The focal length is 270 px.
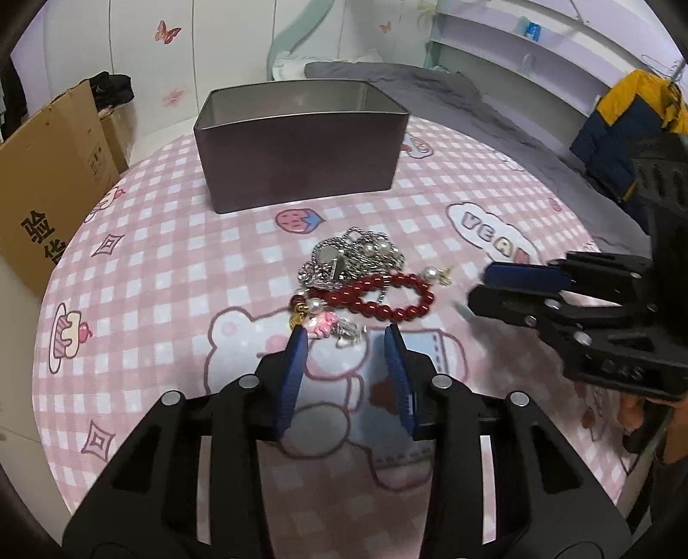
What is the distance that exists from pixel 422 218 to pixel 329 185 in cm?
7.2

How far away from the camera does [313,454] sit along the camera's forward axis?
92 mm

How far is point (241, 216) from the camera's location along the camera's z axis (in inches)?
6.79

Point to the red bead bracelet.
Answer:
(387,297)

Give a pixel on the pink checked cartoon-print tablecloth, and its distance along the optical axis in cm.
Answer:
(172, 267), 14.1 cm

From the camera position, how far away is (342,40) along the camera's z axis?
3.560 ft

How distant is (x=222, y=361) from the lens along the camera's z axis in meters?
0.113

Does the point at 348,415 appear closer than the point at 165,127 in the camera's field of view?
Yes

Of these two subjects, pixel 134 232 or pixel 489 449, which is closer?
pixel 489 449

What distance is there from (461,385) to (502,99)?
1.807 m

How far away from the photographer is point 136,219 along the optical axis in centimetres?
16.1

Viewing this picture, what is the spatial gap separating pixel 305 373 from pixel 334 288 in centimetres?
4.6

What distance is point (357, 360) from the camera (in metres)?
0.122

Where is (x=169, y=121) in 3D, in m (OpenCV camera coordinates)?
(-0.858, -0.698, 0.935)

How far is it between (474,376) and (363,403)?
6.1 centimetres

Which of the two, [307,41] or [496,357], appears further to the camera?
[307,41]

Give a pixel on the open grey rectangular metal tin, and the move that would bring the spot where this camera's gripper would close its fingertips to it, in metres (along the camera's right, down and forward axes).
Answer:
(301, 159), offset (-0.029, -0.103, 0.031)

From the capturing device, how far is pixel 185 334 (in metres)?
0.117

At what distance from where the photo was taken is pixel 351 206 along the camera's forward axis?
0.189 meters

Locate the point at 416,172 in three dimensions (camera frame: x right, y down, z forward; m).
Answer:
(0.065, -0.086, 0.230)
